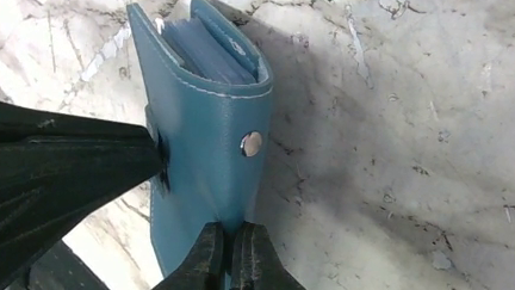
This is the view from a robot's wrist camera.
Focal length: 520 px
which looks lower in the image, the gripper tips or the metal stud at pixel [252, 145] the gripper tips
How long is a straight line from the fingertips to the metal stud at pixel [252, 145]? approx 0.03 metres
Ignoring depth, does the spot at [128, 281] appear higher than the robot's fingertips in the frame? no
